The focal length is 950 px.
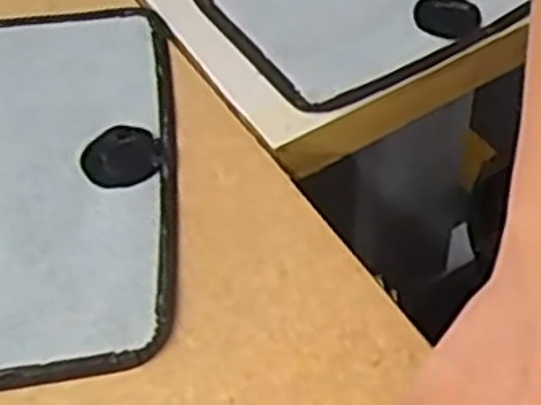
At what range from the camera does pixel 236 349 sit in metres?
0.42

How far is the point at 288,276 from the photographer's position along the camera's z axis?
1.425 feet

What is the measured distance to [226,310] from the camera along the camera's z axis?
16.83 inches

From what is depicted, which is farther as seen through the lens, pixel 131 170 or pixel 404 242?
pixel 404 242

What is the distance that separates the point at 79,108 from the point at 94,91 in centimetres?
1.4

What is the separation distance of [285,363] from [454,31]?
0.22 meters

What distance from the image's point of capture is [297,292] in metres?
0.43

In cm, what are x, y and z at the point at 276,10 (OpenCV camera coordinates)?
(0.4, -11.0, 54.5)

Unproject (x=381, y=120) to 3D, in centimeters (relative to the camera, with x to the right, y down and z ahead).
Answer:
(6.1, -4.5, 51.6)

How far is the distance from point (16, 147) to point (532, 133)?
0.911ft

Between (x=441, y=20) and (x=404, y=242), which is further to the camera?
(x=404, y=242)

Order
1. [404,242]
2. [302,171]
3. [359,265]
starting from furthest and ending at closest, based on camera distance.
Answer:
[404,242]
[302,171]
[359,265]

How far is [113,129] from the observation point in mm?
488

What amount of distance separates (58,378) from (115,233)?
0.07m

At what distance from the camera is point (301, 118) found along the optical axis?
49.2cm

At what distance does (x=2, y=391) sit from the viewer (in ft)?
1.36

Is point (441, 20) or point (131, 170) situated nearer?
point (131, 170)

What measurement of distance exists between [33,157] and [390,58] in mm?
188

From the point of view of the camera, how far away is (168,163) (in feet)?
1.56

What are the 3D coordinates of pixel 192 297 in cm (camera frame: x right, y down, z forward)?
(-3.3, 4.1, 43.2)

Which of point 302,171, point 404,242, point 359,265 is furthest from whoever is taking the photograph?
point 404,242

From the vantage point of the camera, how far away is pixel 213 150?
0.48 m

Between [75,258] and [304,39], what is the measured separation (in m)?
0.18
